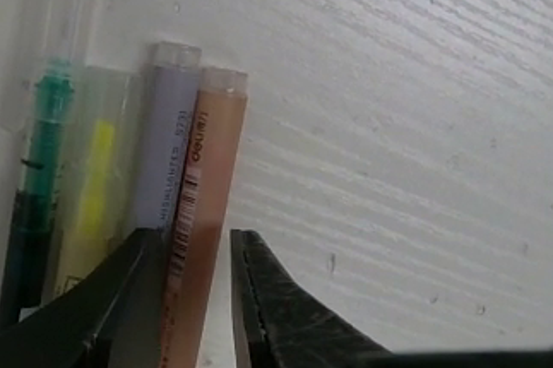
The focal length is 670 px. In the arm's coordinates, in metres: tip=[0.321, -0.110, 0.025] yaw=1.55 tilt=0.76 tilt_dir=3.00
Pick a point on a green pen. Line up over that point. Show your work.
Green pen: at (31, 213)
Spot straight below the gripper: (191, 232)
Error right in the image ~ -0.036 m
Error up in the image ~ 0.005 m
Image right, in the arm's axes = (cos(yaw), sin(yaw)) = (cos(1.55), sin(1.55)) = (0.021, 1.000)
Image up, in the arm's axes = (-sin(yaw), cos(yaw)) = (-1.000, 0.021)
Move = error right * image right + error up * image up = -0.036 * (0.021, 1.000) + 0.005 * (-1.000, 0.021) = (-0.006, -0.036) m
New position = tip + move = (0.321, -0.110) + (-0.006, -0.036) = (0.315, -0.146) m
Length of the move = sqrt((-0.006)**2 + (-0.036)**2) = 0.036 m
Lined up already (within 0.02 m)? 0.036 >= 0.02, so no
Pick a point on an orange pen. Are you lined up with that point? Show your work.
Orange pen: at (208, 161)
Spot straight below the gripper: (191, 232)
Error right in the image ~ 0.005 m
Error up in the image ~ 0.016 m
Image right, in the arm's axes = (cos(yaw), sin(yaw)) = (cos(1.55), sin(1.55)) = (0.021, 1.000)
Image up, in the arm's axes = (-sin(yaw), cos(yaw)) = (-1.000, 0.021)
Move = error right * image right + error up * image up = 0.005 * (0.021, 1.000) + 0.016 * (-1.000, 0.021) = (-0.016, 0.005) m
New position = tip + move = (0.321, -0.110) + (-0.016, 0.005) = (0.305, -0.105) m
Length of the move = sqrt((-0.016)**2 + 0.005**2) = 0.017 m
Lined up (within 0.02 m)? 0.017 < 0.02, so yes
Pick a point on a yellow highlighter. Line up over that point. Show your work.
Yellow highlighter: at (88, 185)
Spot straight below the gripper: (191, 232)
Error right in the image ~ -0.023 m
Error up in the image ~ 0.012 m
Image right, in the arm's axes = (cos(yaw), sin(yaw)) = (cos(1.55), sin(1.55)) = (0.021, 1.000)
Image up, in the arm's axes = (-sin(yaw), cos(yaw)) = (-1.000, 0.021)
Move = error right * image right + error up * image up = -0.023 * (0.021, 1.000) + 0.012 * (-1.000, 0.021) = (-0.012, -0.023) m
New position = tip + move = (0.321, -0.110) + (-0.012, -0.023) = (0.309, -0.133) m
Length of the move = sqrt((-0.012)**2 + (-0.023)**2) = 0.026 m
Lined up already (within 0.02 m)? 0.026 >= 0.02, so no
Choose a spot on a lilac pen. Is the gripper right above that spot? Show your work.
Lilac pen: at (161, 151)
Spot straight below the gripper: (191, 232)
Error right in the image ~ -0.006 m
Error up in the image ~ 0.019 m
Image right, in the arm's axes = (cos(yaw), sin(yaw)) = (cos(1.55), sin(1.55)) = (0.021, 1.000)
Image up, in the arm's axes = (-sin(yaw), cos(yaw)) = (-1.000, 0.021)
Move = error right * image right + error up * image up = -0.006 * (0.021, 1.000) + 0.019 * (-1.000, 0.021) = (-0.019, -0.006) m
New position = tip + move = (0.321, -0.110) + (-0.019, -0.006) = (0.302, -0.116) m
Length of the move = sqrt((-0.019)**2 + (-0.006)**2) = 0.01992 m
Lined up (within 0.02 m)? 0.01992 < 0.02, so yes
